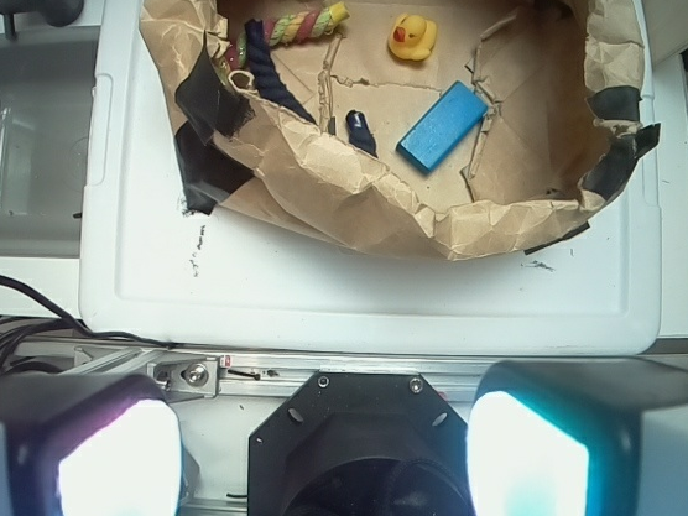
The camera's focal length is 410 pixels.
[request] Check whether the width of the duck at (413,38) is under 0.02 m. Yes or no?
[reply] no
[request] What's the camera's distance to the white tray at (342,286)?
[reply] 0.279 m
